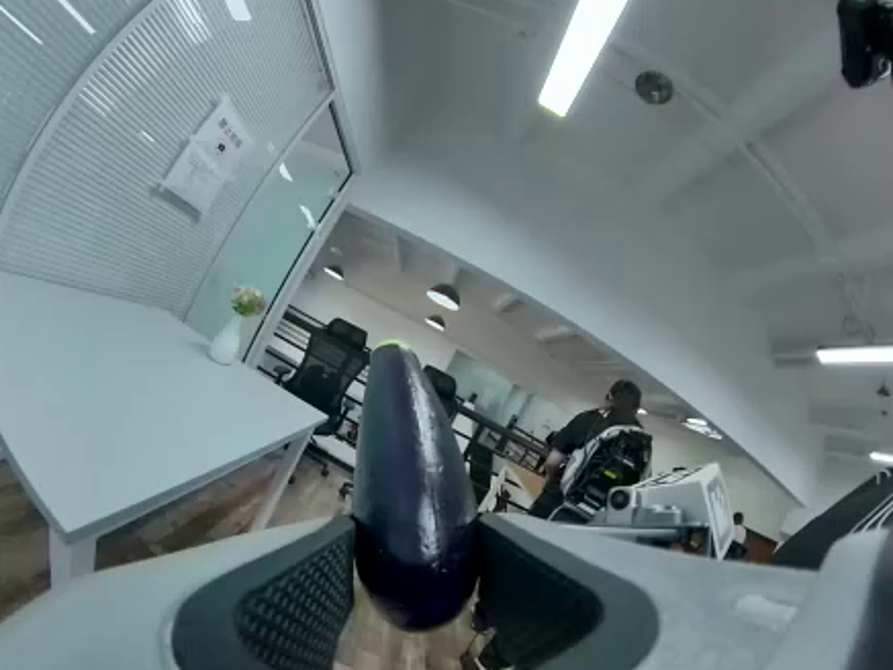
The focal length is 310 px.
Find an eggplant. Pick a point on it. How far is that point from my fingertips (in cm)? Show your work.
Where the fingertips would meet: pixel (444, 505), depth ≈ 11.0 cm
Eggplant: pixel (411, 476), depth ≈ 10.1 cm
Forward = object depth − fingertip depth = 10.1 − 11.0 = -0.9 cm
Right of the fingertips ≈ -1.2 cm
Down from the fingertips ≈ -1.5 cm
Total distance = √(forward² + right² + down²) = √((-0.9)² + (-1.2)² + (-1.5)²) = 2.1 cm
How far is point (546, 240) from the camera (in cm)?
282.0
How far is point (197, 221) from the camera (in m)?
1.291
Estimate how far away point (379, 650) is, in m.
1.067
